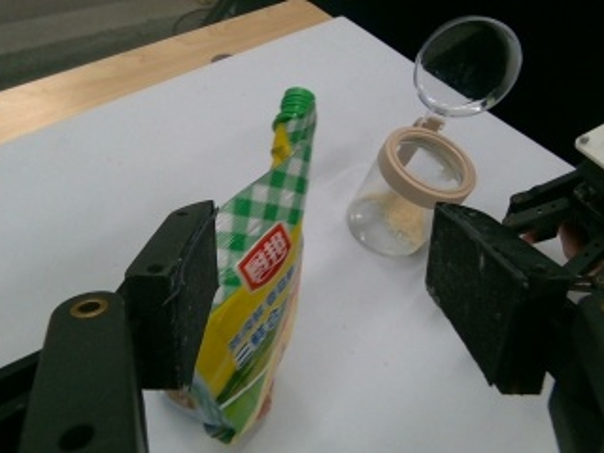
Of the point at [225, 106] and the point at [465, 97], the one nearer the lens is the point at [465, 97].
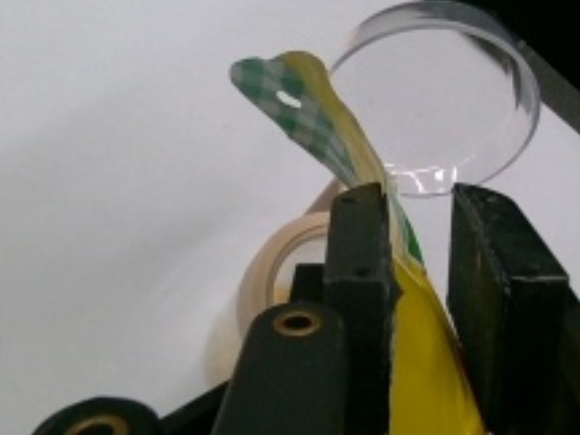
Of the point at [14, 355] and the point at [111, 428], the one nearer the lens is the point at [111, 428].
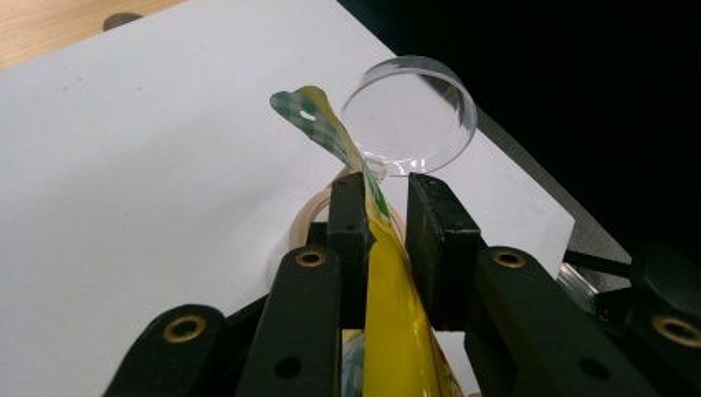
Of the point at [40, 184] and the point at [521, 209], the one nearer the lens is the point at [40, 184].
